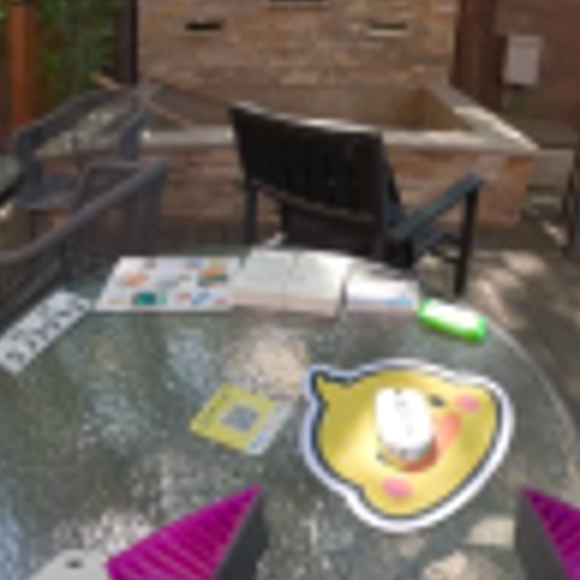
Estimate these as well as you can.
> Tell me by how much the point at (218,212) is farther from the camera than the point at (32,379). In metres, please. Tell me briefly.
My estimate is 2.07 metres.
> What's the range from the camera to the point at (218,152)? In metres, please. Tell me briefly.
I'd say 2.51 metres.
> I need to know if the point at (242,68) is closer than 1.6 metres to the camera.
No.
